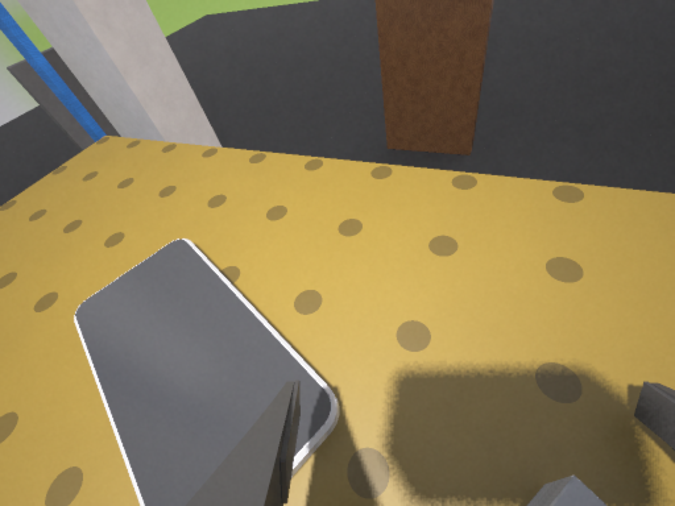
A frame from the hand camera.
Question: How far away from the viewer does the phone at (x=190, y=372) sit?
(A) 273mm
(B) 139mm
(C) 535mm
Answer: B

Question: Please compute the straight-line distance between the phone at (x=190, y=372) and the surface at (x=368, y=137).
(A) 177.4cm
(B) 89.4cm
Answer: A

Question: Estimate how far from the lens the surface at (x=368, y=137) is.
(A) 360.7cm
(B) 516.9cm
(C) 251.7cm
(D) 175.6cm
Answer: D

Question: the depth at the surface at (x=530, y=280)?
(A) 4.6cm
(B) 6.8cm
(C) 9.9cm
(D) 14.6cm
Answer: D

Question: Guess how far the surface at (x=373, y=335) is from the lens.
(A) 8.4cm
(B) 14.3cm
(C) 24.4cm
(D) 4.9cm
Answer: B

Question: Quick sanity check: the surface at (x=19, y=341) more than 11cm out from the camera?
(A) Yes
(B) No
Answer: A

